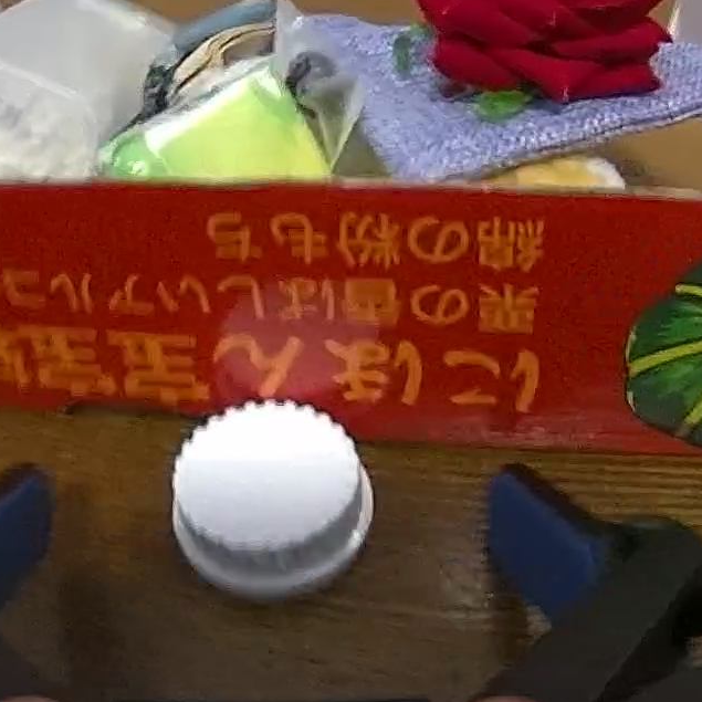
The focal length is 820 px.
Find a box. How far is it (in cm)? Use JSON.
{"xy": [159, 304], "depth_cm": 16.1}
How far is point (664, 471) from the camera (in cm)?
16.4
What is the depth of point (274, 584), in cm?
14.8
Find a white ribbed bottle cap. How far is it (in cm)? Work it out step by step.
Pixel: (270, 498)
Opposite edges: (171, 501), (373, 501)
Size in the image = 373 - 171 = 202 px
Real size ~ 4.0 cm
Distance from the camera = focal length * real size / size in the image = 820 * 4.0 / 202 = 16.2 cm
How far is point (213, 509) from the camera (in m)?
0.153
